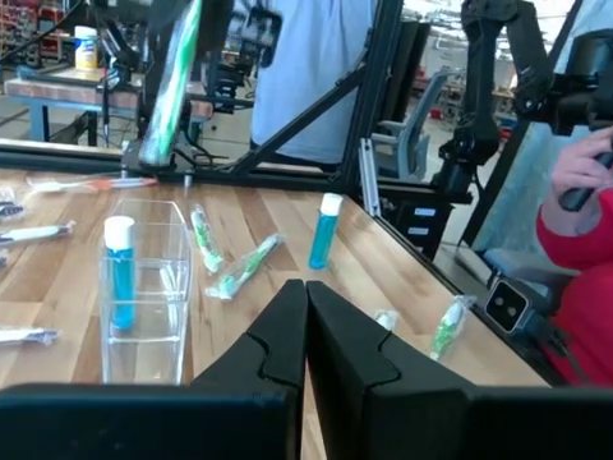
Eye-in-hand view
To slide the white cap seen at 118,225 toward the small blue bottle seen at 331,202, which way should I push it, left or right, from the camera's view? Format: JSON
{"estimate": "right"}
If a laser pointer held at the white cap seen at 118,225 put its dot on the small blue bottle seen at 331,202, in which direction across the image was it shining, right or left? Format: JSON
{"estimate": "right"}
In a re-render with exponential distance fog, which would show weaker contrast, the small blue bottle seen at 331,202 or the white cap seen at 118,225? Format: JSON
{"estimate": "the small blue bottle"}
